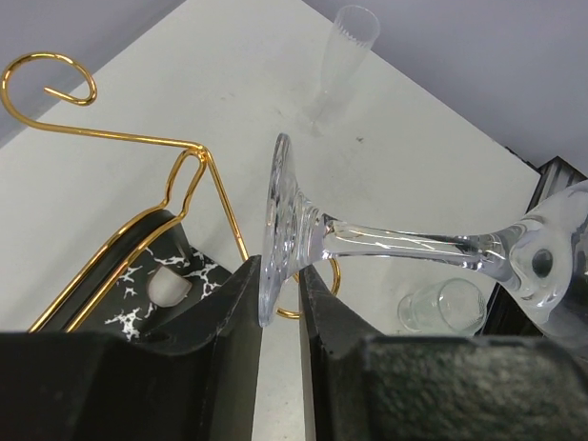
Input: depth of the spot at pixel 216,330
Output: 7.9 cm
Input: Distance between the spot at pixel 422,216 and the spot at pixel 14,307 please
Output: 57.8 cm
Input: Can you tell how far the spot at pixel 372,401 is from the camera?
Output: 2.9 cm
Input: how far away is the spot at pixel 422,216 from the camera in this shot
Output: 60.9 cm
